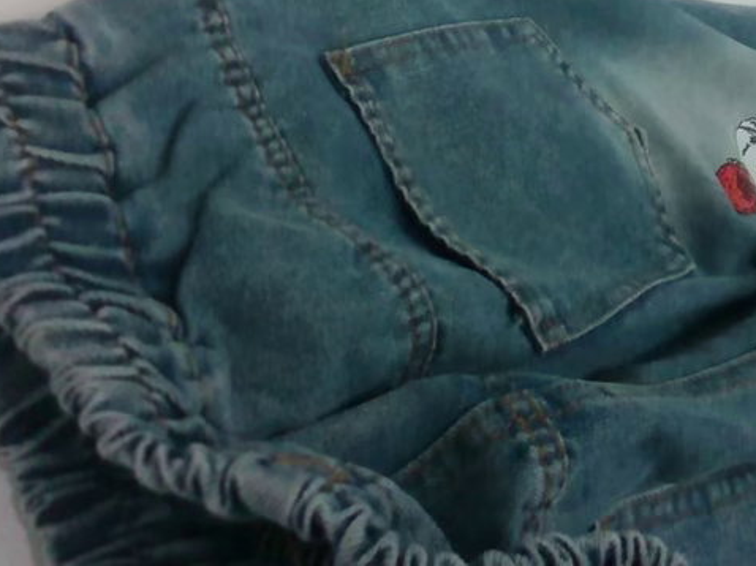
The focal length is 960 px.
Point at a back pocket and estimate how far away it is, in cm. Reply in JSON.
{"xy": [506, 171], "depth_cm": 32.2}
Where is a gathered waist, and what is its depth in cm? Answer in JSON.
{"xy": [94, 361], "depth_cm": 19.9}
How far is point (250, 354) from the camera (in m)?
0.216
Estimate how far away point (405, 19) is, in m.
0.325
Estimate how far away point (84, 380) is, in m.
0.195
